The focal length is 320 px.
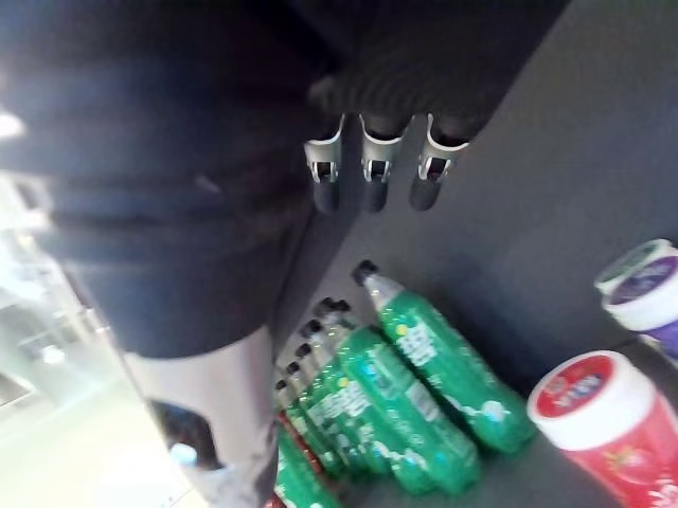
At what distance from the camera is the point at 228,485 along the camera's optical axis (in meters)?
0.09

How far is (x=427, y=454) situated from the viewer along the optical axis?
0.27m

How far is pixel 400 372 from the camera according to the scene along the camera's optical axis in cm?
28.2

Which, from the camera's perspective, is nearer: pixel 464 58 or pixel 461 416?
pixel 464 58

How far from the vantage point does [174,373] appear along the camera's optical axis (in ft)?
0.23

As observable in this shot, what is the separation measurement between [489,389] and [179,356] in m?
0.27

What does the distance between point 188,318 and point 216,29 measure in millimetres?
49

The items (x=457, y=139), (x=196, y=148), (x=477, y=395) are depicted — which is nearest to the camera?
(x=196, y=148)

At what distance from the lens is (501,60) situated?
0.06m

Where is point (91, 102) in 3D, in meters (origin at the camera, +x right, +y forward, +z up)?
(-0.029, 0.038, 0.020)

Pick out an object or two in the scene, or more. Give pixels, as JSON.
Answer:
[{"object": "red tub", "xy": [602, 418]}]

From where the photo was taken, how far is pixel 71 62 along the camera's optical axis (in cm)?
3.5

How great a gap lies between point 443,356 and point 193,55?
0.28 m

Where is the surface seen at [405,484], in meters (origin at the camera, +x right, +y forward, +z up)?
(0.069, 0.296, -0.203)

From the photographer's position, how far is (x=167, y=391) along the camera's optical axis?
73mm

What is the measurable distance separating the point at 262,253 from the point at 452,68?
51 millimetres

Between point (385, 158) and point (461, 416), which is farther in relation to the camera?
point (461, 416)

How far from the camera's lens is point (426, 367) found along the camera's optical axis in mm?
277
